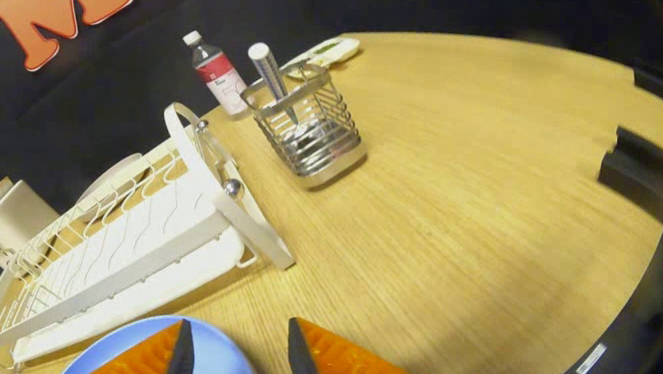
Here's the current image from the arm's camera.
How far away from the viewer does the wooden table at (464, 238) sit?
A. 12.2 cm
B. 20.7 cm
B
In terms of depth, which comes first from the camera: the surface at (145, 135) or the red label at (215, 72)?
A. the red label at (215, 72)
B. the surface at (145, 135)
A
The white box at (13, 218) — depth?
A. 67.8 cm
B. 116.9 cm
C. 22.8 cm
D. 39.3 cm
D
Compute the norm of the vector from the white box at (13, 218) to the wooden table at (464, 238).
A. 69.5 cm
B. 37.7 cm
A
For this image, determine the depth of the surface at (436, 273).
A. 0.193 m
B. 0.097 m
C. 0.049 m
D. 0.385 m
A
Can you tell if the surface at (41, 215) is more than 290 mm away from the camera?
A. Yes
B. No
A
